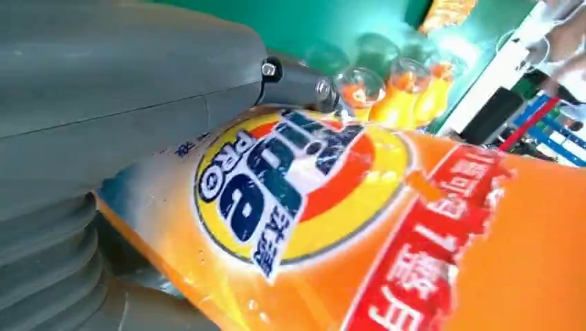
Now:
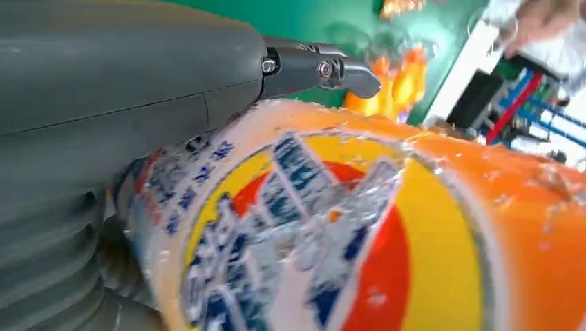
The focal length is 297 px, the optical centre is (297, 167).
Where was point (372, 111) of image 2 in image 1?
[391, 125]
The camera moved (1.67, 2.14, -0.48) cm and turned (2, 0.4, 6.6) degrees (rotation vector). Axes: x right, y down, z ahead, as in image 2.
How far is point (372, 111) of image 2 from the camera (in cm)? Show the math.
In image 1: (391, 125)
Lens distortion: small
With the camera's turn undone = (391, 125) rotated by (-2, -0.4, -6.6) degrees = (383, 125)
Parallax in y = 125 - 111 = 14 px
Pixels from centre = 125 - 167 = -42 px
Depth = (focal length * move down - pixels from centre * move ahead) / parallax = (297 * 2.14 - (-42) * (-0.48)) / 14 = (635.58 - 20.16) / 14 = 615.42 / 14 = 44.0 cm
